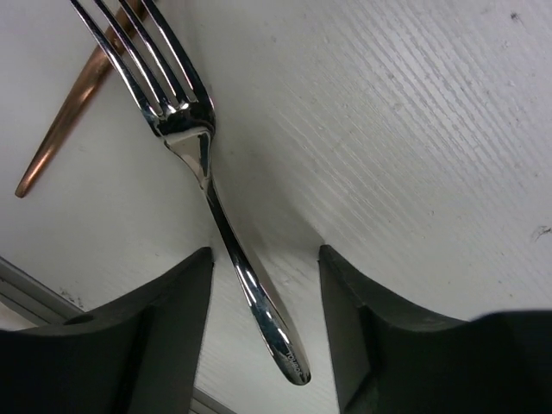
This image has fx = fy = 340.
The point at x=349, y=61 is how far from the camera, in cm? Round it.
About 12 centimeters from the camera.
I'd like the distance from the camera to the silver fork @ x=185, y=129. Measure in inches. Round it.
Its depth is about 5 inches.
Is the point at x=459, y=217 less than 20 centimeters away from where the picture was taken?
Yes
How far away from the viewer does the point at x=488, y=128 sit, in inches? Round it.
The point at x=488, y=128 sits about 5 inches away.
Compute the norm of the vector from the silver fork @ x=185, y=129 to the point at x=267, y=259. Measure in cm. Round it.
Straight line: 7 centimeters.
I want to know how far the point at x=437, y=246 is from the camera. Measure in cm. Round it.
15 centimeters.
